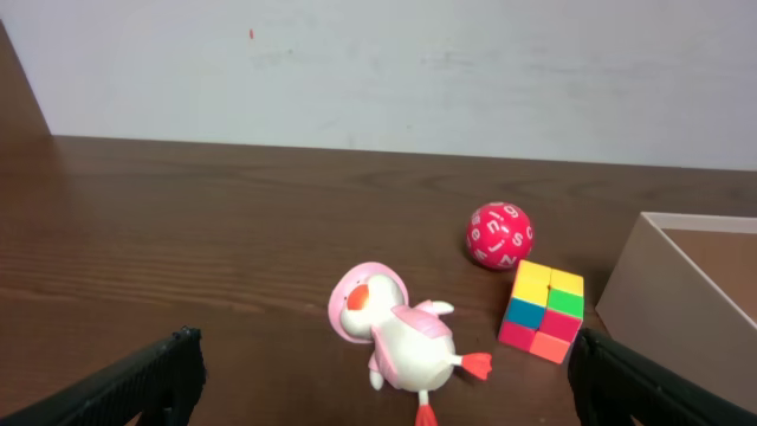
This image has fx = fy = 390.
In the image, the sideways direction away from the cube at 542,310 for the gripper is left.
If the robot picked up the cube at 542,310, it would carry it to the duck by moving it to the left in the frame.
